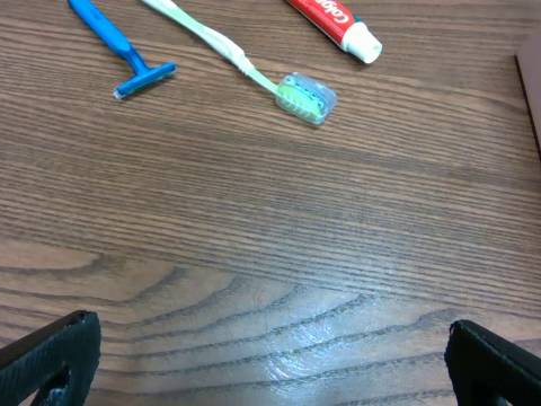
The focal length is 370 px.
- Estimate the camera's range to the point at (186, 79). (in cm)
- Approximately 25 centimeters.
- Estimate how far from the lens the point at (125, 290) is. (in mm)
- Depth: 178 millimeters.
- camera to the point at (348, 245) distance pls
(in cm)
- I'd say 20 centimeters.
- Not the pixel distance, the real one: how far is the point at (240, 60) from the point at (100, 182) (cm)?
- approx 12 centimeters
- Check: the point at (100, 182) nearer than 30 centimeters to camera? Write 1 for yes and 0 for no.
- 1
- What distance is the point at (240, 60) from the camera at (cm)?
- Somewhere near 25 centimeters.
